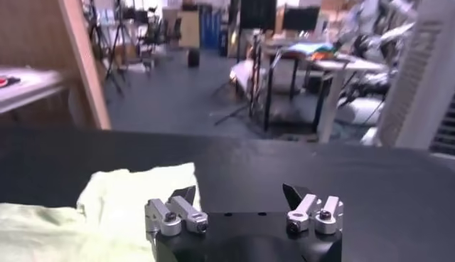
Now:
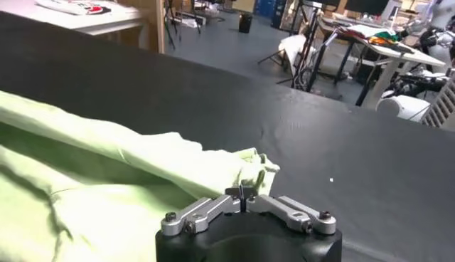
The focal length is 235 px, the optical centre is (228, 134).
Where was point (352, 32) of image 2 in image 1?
[294, 52]
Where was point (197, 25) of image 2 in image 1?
[145, 69]
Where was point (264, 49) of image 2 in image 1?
[216, 79]
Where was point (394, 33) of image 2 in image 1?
[331, 46]
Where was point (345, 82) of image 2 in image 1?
[300, 95]
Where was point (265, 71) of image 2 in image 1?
[222, 101]
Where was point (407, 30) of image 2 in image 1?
[340, 40]
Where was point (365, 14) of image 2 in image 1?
[301, 32]
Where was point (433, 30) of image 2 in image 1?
[363, 37]
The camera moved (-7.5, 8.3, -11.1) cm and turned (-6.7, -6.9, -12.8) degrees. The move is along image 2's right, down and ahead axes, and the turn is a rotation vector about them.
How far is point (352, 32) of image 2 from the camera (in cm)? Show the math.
Same point in image 1: (294, 52)
Lens distortion: small
Without the rotation = (294, 52) rotated by (6.7, 6.9, 12.8) degrees = (351, 37)
Parallax in y = 37 - 32 = 5 px, too small to triangulate
Estimated depth ≈ 162.0 cm
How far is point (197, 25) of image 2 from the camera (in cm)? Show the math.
Same point in image 1: (145, 69)
Lens distortion: small
Without the rotation = (145, 69) rotated by (6.7, 6.9, 12.8) degrees = (192, 27)
Parallax in x = 192 - 197 = -5 px, too small to triangulate
Estimated depth ≈ 454.8 cm
